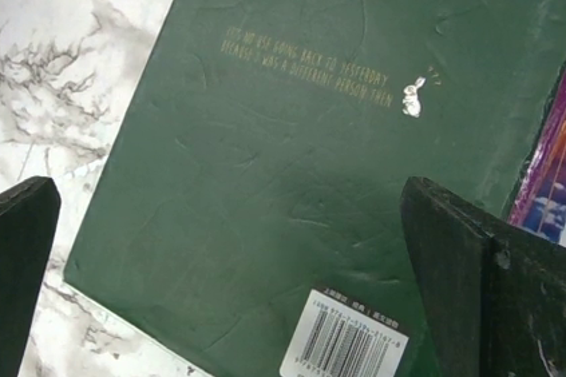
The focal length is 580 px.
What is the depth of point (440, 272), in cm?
12.0
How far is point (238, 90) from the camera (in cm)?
22.5
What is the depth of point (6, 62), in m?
0.462
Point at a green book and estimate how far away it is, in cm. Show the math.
Pixel: (375, 19)
Edges: (163, 27), (525, 166)
Size in pixels = sqrt((525 - 163)**2 + (166 - 27)**2) = 388 px
True size ~ 14.8 cm
Depth = focal length * true size / size in pixels = 580 * 14.8 / 388 = 22.1 cm
